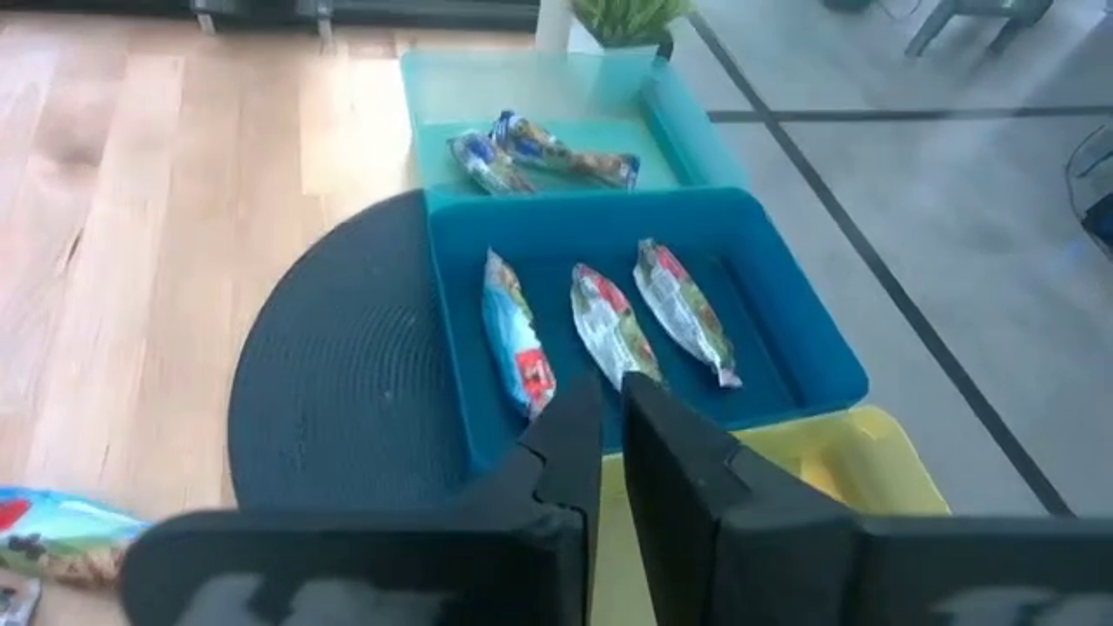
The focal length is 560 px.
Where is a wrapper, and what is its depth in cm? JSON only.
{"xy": [686, 315], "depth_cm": 42.1}
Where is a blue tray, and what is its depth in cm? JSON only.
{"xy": [802, 372], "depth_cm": 41.2}
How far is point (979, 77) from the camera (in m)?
3.19
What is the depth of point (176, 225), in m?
0.41
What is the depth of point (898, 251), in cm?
208.5
